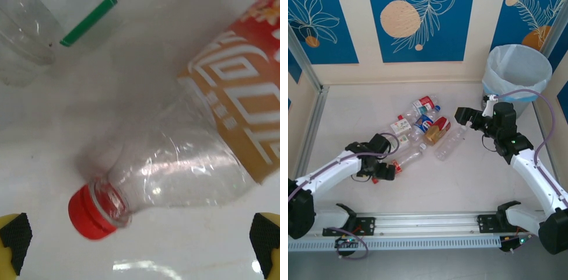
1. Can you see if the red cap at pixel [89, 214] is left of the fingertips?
Yes
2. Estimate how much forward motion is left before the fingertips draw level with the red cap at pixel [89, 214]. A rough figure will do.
About 19 mm
